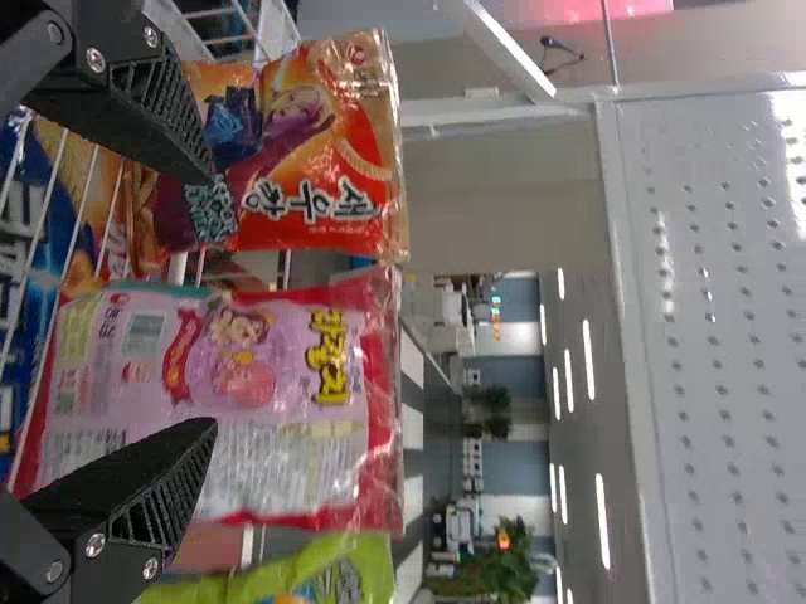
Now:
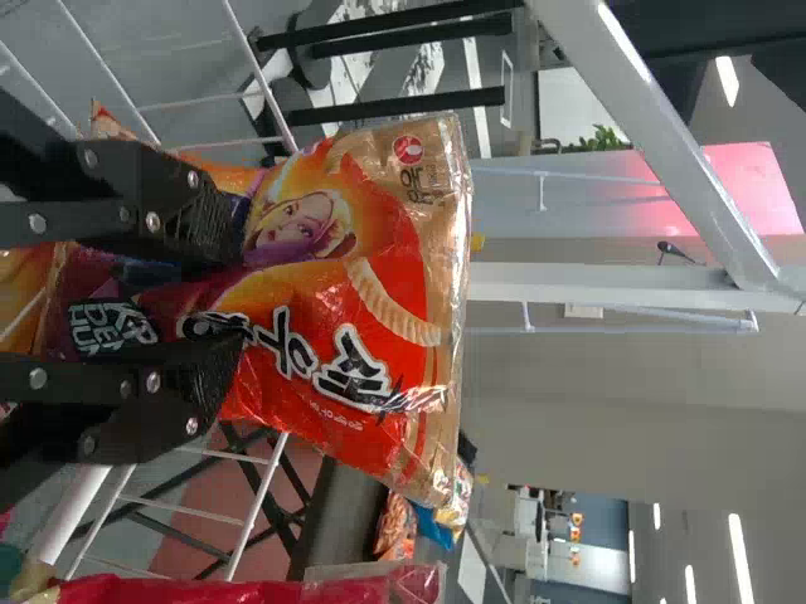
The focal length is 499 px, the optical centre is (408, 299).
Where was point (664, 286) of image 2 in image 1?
[496, 107]
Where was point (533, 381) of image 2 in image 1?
[443, 185]
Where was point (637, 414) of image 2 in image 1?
[532, 199]
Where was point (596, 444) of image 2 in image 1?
[501, 230]
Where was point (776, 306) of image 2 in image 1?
[556, 111]
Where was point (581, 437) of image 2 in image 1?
[488, 226]
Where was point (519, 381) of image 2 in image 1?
[431, 186]
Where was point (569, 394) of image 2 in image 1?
[475, 191]
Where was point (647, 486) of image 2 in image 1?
[544, 258]
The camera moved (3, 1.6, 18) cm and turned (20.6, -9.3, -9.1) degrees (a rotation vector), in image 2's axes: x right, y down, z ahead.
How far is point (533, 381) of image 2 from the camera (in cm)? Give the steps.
Match in image 1: (443, 185)
Lens distortion: small
Corrected for the turn = (443, 185) rotated by (-20.6, 9.3, 9.1) degrees = (529, 379)
Disparity in x = 529 − 533 = -4 px, too small to triangulate
Depth by eye ≈ 155.0 cm
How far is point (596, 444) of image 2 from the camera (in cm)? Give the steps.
Match in image 1: (501, 230)
Lens distortion: small
Corrected for the turn = (501, 230) rotated by (-20.6, 9.3, 9.1) degrees = (587, 436)
Disparity in x = 587 − 596 = -9 px, too small to triangulate
Depth by eye ≈ 163.6 cm
